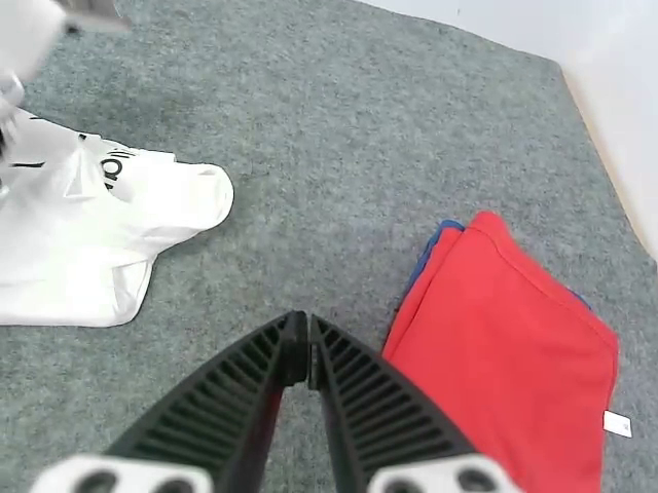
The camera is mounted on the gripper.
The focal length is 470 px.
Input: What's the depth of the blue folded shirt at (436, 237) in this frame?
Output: Approx. 34.5cm.
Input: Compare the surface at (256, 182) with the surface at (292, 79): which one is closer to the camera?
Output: The surface at (256, 182).
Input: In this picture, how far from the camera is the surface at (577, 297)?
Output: Approx. 36.9cm.
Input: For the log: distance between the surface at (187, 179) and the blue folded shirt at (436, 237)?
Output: Approx. 18.0cm.
